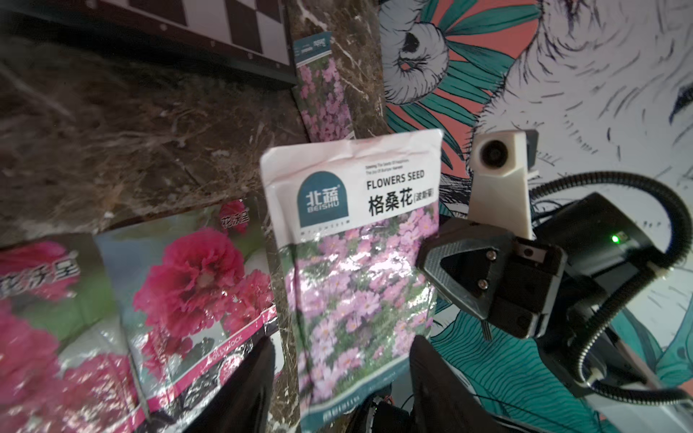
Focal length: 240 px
how far left right up down to get on the chequered board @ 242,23
Use centimetres. -> left by 7.6, up by 12.4
What's the vertical misalignment between the gripper heading and the magenta-flower seed packet @ 352,193, seen in the wrist cam (centimetres)? -> up by 4.5
Depth to the magenta-flower seed packet @ 352,193, please. Use centimetres. -> 10.9
what's the side-to-side gap from the fingers to the magenta-flower seed packet @ 352,193
Use centimetres. -> right by 0.5
